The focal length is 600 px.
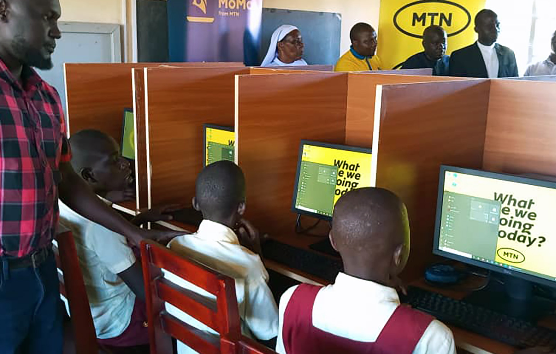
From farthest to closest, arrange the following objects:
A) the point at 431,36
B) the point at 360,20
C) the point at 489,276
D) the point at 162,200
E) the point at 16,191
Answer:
1. the point at 360,20
2. the point at 431,36
3. the point at 162,200
4. the point at 489,276
5. the point at 16,191

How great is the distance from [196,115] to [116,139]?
652 mm

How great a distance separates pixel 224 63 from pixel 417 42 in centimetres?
263

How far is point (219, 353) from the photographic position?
138 centimetres

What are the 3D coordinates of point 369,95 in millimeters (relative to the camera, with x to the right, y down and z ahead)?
(356, -318, 2358)

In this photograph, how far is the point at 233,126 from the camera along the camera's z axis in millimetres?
2546

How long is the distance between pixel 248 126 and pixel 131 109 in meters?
1.09

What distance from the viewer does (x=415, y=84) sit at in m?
1.75

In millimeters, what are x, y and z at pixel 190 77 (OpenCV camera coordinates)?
(-376, -428, 2552)

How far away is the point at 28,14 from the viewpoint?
1.45 meters

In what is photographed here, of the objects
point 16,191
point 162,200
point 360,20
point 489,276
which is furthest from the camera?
point 360,20

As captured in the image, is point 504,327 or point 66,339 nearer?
point 504,327

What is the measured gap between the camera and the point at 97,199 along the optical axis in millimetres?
1856

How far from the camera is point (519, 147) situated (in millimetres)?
1938

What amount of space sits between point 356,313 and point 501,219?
2.20 ft

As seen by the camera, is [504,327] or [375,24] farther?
[375,24]

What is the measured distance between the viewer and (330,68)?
3137 mm

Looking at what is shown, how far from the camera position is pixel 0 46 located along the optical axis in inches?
57.1

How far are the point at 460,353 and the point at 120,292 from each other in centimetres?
111

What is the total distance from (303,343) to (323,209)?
0.99 meters

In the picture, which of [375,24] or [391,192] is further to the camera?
[375,24]

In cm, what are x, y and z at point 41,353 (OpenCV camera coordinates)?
(-65, 49, 162)

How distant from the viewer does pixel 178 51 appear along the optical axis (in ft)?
13.2
